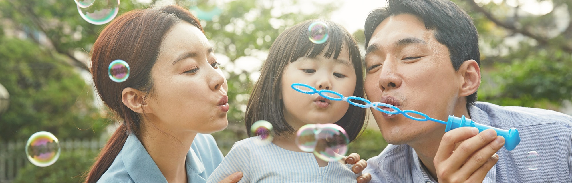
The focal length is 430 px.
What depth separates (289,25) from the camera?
5680 millimetres

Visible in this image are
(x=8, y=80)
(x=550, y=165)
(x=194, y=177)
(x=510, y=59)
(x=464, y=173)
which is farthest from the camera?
(x=8, y=80)

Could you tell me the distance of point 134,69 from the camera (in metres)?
2.06

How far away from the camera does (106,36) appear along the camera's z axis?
7.17 ft

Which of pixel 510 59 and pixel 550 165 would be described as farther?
pixel 510 59

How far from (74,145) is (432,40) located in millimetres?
9026

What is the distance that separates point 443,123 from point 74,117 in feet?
38.1

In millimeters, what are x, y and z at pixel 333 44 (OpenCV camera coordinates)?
(222, -222, 2033)

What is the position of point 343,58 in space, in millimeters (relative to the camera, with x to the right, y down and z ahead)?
(273, -157, 2037)

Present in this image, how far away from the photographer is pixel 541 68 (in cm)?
575

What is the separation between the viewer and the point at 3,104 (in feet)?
26.4

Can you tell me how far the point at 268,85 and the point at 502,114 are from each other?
1212 millimetres

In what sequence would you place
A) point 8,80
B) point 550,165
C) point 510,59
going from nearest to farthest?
point 550,165
point 510,59
point 8,80

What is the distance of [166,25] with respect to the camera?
211cm

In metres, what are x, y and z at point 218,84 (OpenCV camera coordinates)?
(-0.32, -0.03, 2.05)

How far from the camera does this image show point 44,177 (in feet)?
24.9

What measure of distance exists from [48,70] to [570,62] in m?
12.9

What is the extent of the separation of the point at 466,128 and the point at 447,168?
6.8 inches

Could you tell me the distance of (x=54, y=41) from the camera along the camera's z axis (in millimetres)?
7422

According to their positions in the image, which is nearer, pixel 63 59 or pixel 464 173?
pixel 464 173

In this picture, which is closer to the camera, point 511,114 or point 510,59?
point 511,114

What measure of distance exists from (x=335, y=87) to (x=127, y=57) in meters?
1.00

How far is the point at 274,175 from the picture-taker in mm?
1912
